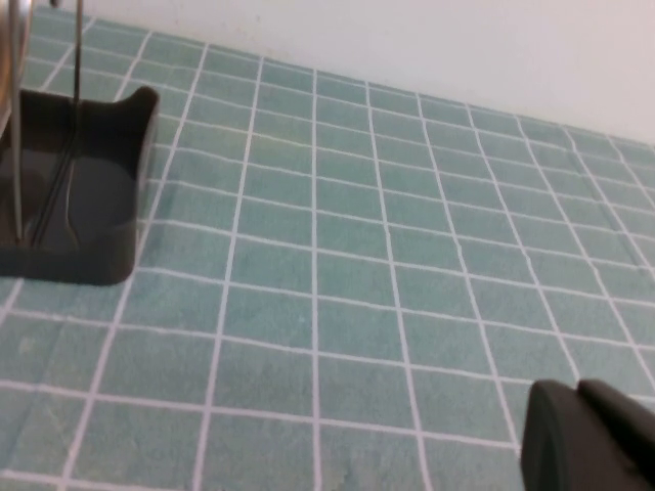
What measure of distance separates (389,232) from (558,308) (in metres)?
0.113

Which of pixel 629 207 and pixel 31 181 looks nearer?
pixel 31 181

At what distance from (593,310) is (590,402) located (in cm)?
31.0

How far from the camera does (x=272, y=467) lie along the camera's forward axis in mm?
258

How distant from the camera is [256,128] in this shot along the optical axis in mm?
462

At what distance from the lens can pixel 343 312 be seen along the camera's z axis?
335mm

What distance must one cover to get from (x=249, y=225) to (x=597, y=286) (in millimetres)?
230

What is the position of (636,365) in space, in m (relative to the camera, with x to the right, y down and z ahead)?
(0.178, 0.061, 0.359)

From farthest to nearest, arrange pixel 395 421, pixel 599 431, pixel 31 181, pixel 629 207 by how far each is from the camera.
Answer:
1. pixel 629 207
2. pixel 31 181
3. pixel 395 421
4. pixel 599 431

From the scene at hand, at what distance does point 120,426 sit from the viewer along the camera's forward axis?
0.256m

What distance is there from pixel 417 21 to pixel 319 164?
0.634ft

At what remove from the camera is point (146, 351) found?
0.940 ft

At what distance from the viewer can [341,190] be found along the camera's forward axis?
16.76 inches

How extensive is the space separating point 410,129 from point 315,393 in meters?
0.299

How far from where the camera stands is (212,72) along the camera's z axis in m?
0.513

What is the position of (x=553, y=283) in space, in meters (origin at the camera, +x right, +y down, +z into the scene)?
(0.146, 0.016, 0.400)

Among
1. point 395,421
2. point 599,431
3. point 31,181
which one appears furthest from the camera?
point 31,181

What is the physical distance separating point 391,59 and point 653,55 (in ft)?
0.783

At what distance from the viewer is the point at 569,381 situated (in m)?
0.335

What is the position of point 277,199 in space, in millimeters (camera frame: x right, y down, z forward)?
(-31, -38, 401)

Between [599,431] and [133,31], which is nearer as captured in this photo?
[599,431]

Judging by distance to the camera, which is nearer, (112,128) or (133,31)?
(112,128)

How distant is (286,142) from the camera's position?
0.457 metres
